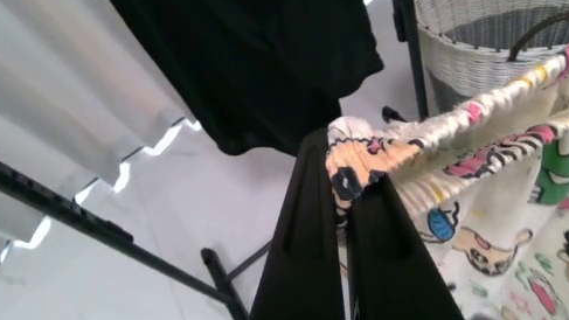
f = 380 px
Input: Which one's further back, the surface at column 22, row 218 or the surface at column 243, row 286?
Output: The surface at column 22, row 218
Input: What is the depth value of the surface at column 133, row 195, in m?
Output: 1.36m
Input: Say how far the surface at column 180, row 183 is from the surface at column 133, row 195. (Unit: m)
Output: 0.18m
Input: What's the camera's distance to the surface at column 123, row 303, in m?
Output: 1.15m
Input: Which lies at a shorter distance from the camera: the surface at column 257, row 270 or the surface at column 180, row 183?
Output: The surface at column 257, row 270
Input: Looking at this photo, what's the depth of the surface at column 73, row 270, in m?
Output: 1.25m
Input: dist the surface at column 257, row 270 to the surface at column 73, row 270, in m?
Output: 0.63m
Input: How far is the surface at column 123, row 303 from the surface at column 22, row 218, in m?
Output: 0.53m
